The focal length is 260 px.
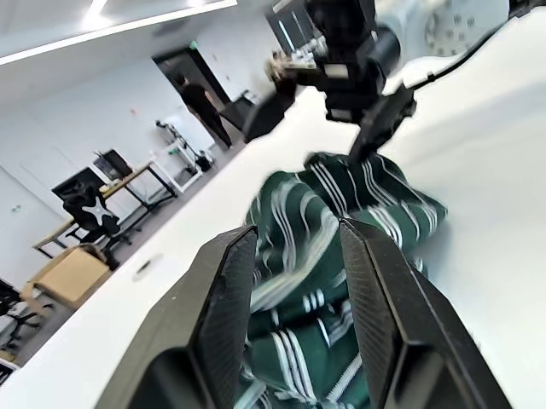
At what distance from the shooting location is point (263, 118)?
0.773 feet

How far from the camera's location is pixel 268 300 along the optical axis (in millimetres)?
150

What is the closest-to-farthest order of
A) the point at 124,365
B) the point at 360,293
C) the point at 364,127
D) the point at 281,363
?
the point at 124,365
the point at 360,293
the point at 281,363
the point at 364,127

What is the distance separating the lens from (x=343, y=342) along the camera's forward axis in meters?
0.145

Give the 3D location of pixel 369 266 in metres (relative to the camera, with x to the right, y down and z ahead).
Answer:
(0.022, 0.012, 0.067)

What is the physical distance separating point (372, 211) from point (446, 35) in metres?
0.198

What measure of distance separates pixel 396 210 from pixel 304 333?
0.366 ft

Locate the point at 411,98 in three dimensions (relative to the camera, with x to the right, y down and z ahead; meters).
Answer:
(0.099, -0.093, 0.201)

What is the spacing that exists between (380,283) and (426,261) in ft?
0.532

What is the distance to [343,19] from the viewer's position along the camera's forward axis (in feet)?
0.605

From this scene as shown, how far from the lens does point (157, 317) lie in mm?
58

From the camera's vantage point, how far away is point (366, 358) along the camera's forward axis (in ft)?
0.228

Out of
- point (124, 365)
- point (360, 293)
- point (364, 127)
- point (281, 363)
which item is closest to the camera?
point (124, 365)

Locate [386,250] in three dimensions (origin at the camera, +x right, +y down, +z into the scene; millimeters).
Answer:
(28, 9, 70)

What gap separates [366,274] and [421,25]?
0.909 feet

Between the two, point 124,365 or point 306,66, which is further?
point 306,66

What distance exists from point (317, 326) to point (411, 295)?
3.87 inches

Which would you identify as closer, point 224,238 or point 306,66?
point 224,238

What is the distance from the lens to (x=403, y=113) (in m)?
0.201

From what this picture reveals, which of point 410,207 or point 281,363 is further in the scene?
point 410,207

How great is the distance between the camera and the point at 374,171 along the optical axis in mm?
223

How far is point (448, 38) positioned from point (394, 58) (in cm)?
6.8

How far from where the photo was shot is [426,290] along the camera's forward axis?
0.197 feet
